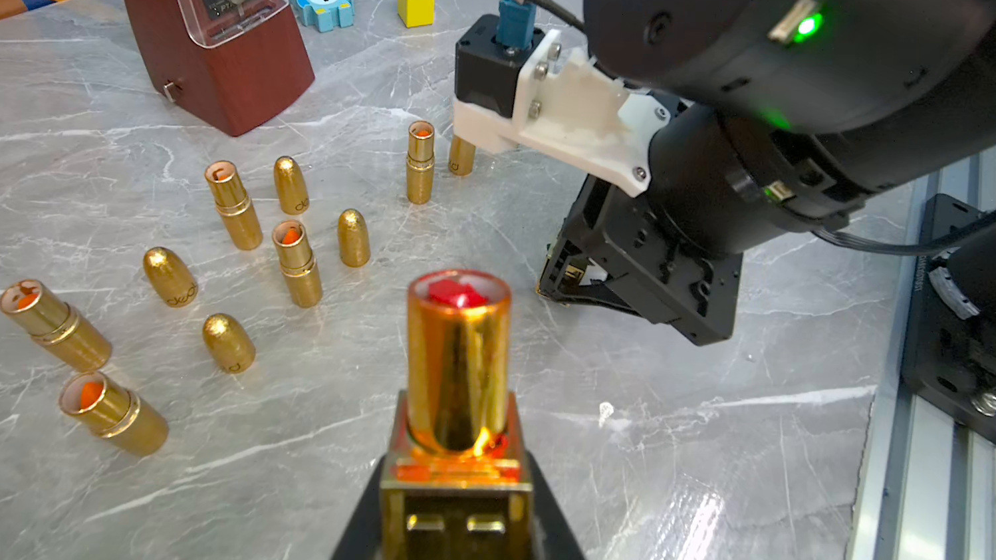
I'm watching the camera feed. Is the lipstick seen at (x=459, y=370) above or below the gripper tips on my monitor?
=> Above.
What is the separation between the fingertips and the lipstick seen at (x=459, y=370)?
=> 41 millimetres.
